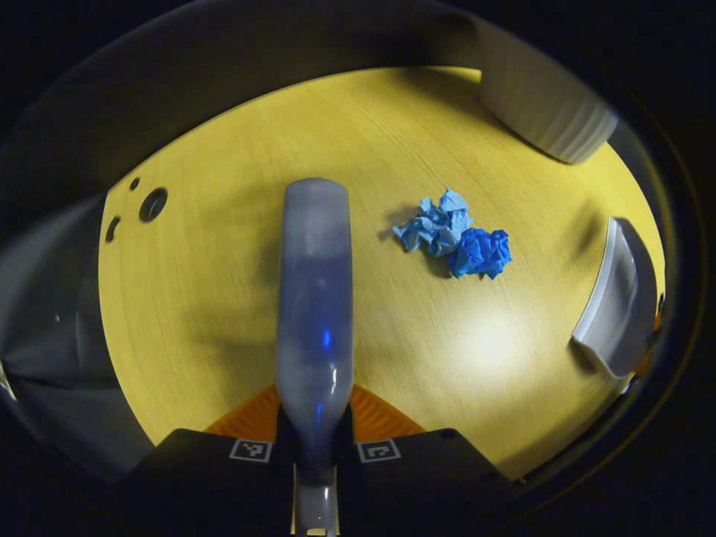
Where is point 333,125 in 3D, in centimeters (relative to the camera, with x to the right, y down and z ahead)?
(-1.7, -16.6, 20.4)

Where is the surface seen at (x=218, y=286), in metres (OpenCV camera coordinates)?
(-0.112, 0.016, 0.169)

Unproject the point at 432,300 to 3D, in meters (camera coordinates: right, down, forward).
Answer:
(0.055, 0.025, 0.165)

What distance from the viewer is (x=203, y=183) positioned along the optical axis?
193 mm

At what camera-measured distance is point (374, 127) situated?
0.202 meters

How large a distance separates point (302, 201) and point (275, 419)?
0.418 feet

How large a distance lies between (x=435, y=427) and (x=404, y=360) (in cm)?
7.6

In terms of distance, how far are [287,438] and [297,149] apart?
0.246m

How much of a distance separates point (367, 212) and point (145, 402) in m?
0.326

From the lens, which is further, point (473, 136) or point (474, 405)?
point (473, 136)

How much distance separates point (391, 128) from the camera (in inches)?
7.95

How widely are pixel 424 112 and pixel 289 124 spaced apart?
0.152 metres

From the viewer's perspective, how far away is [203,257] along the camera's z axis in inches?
6.86

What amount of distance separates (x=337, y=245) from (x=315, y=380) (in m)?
0.075

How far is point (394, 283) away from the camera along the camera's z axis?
168 mm

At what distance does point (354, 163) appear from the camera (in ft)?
0.628

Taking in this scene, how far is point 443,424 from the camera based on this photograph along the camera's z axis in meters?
0.143

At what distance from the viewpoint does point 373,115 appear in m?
0.208

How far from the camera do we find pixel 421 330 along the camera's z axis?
0.161m
